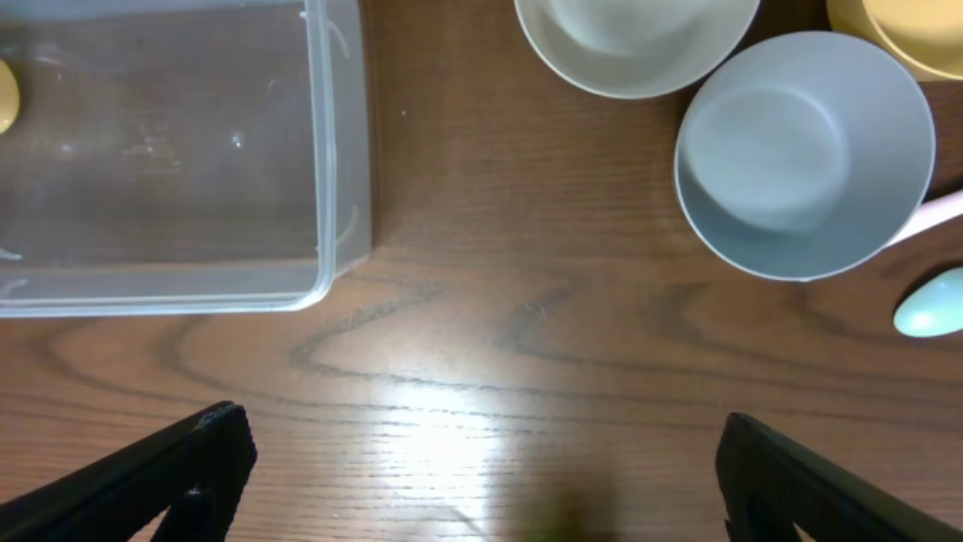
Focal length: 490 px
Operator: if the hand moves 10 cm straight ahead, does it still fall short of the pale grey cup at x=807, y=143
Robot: yes
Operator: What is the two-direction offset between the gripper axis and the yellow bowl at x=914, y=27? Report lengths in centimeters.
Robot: Move the gripper 23.6 cm to the right and 8.1 cm up.
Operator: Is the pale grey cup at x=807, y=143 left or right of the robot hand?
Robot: Hmm, right.
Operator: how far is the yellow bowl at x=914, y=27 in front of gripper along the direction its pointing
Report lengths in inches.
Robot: Still 8.8 in.
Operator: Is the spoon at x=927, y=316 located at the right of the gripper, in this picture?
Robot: yes
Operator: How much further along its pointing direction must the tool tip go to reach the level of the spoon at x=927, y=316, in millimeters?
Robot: Approx. 169 mm.
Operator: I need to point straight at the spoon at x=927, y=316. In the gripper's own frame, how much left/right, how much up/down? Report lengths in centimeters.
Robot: In the gripper's frame, pointing the fingers straight at the spoon at x=927, y=316 calls for a shift of 25.5 cm to the right and 6.8 cm down.
